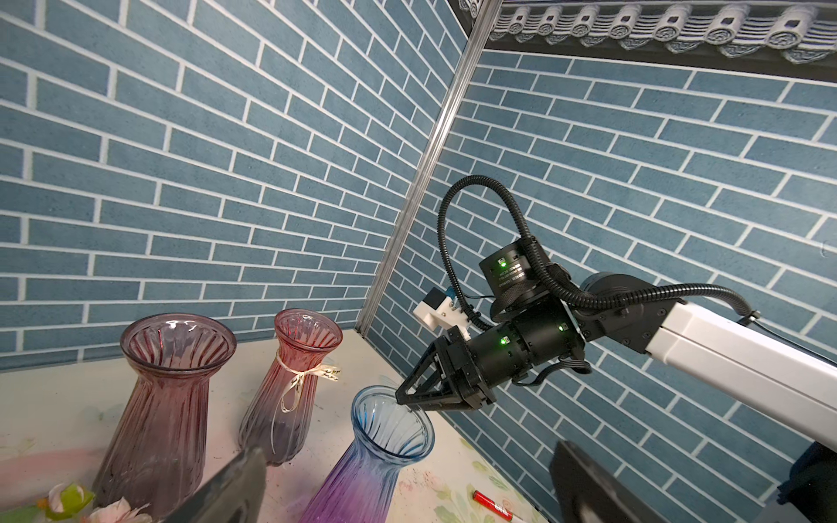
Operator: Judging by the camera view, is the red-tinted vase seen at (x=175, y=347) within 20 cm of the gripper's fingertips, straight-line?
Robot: no
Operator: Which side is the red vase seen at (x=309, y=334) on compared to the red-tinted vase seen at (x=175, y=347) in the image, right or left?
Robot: right
